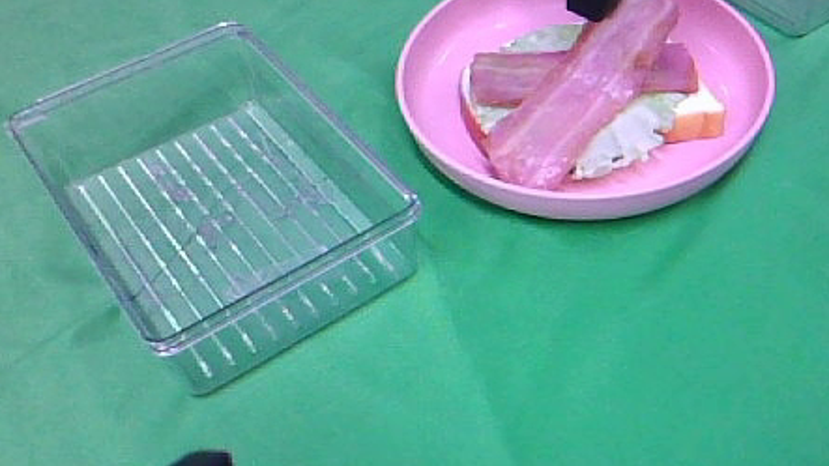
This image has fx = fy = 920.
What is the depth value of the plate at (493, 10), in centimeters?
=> 57.5 cm
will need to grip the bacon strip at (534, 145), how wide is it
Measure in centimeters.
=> 4.1 cm
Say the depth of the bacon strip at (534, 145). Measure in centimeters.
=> 48.6 cm
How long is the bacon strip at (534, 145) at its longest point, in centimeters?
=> 13.5 cm
